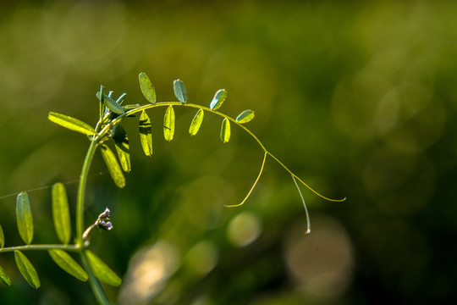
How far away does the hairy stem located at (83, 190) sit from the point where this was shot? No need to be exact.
170 mm.
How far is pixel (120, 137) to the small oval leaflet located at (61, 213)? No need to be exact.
29 mm.
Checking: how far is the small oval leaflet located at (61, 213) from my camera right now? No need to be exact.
181 mm.
